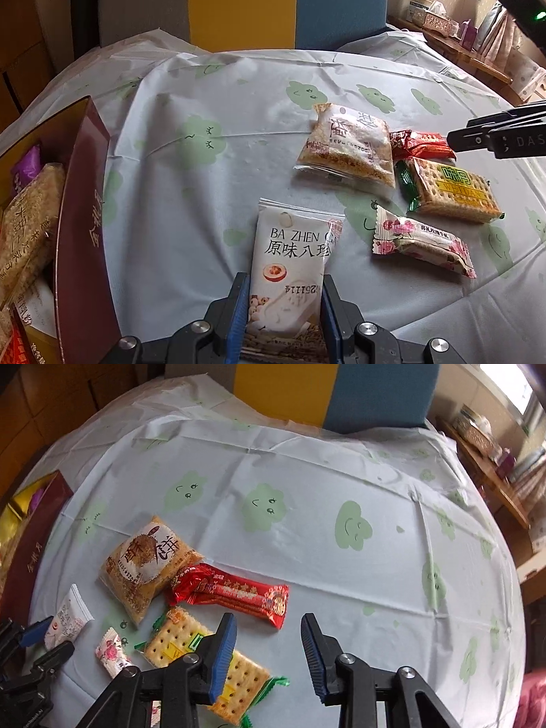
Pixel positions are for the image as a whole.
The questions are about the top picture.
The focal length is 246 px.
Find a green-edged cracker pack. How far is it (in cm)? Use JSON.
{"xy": [452, 189], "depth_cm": 15.8}
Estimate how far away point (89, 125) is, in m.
0.139
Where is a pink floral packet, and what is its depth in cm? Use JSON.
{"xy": [424, 245], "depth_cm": 13.0}
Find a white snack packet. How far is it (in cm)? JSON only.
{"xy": [296, 257], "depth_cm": 12.1}
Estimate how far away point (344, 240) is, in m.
0.145
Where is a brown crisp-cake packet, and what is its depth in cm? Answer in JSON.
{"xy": [345, 149], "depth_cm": 16.9}
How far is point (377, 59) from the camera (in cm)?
35.4
